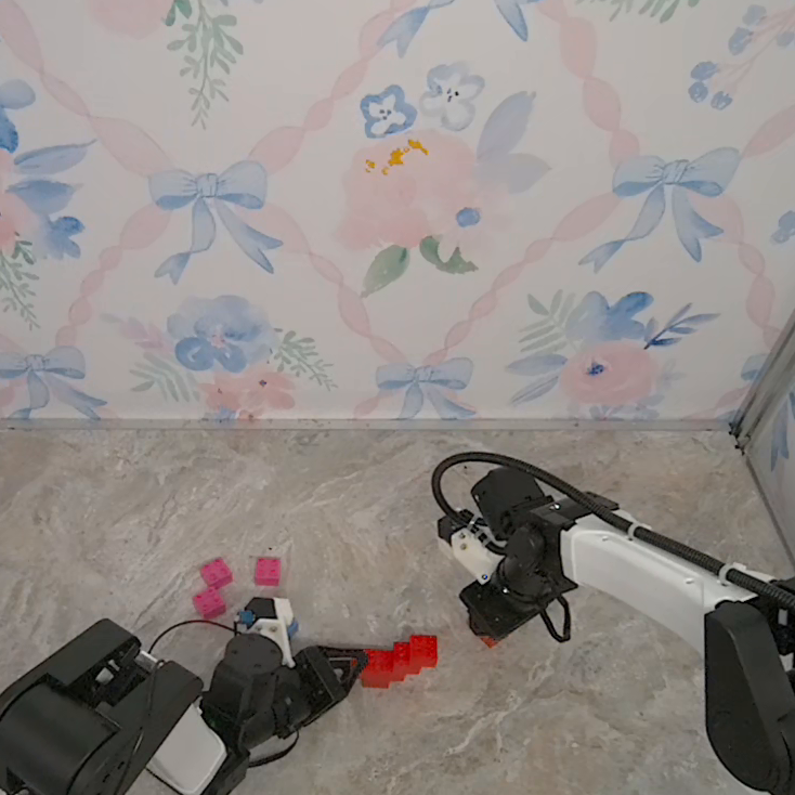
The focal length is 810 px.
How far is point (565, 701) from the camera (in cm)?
95.3
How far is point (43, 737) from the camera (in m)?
0.52
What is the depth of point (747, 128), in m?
0.92
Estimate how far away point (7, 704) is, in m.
0.53
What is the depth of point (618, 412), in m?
1.26
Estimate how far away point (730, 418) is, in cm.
126.1
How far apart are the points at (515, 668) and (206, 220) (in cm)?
67.0
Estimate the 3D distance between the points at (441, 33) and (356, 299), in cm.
34.0
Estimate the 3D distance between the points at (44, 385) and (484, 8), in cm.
76.5
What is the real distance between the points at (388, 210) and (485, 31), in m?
0.22
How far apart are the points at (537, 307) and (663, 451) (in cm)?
30.4
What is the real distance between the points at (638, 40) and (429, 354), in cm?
45.7
